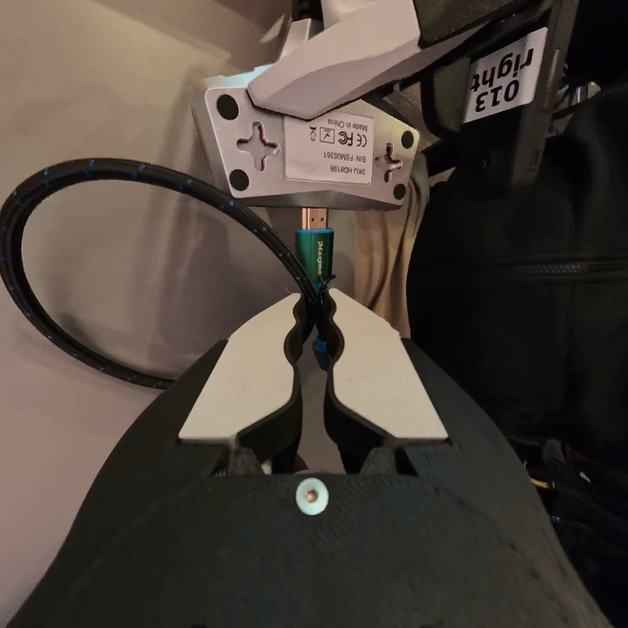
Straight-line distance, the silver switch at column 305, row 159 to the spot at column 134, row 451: 0.11 meters.
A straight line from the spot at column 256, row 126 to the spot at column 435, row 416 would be 0.11 meters long.
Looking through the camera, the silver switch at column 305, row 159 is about 0.11 meters away.
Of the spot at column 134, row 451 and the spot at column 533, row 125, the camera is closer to the spot at column 134, row 451.
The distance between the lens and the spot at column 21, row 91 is 0.12 meters.
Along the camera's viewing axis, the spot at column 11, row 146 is 0.12 meters out.
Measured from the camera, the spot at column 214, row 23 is 0.17 meters away.
